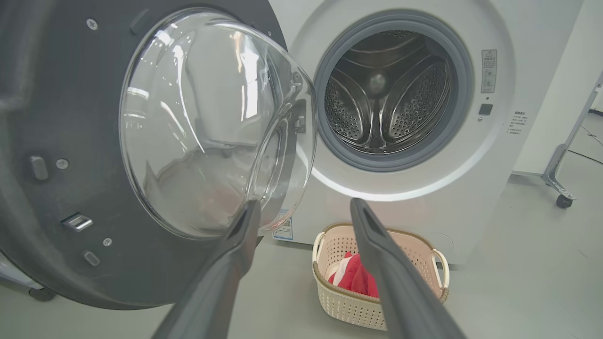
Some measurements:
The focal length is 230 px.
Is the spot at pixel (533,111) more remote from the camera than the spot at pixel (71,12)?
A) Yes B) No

A

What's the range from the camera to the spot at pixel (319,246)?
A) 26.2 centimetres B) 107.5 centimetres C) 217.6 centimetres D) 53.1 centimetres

D

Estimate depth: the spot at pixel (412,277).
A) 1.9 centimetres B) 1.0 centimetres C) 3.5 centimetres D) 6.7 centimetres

D

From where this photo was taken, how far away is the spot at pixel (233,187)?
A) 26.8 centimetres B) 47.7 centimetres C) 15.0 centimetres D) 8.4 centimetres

A

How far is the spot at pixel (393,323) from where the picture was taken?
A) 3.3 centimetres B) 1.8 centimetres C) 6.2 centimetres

C

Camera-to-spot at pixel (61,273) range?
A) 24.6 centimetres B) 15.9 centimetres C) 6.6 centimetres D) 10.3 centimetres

B

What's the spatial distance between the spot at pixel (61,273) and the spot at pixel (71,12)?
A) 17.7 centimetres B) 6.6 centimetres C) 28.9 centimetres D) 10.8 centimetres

A

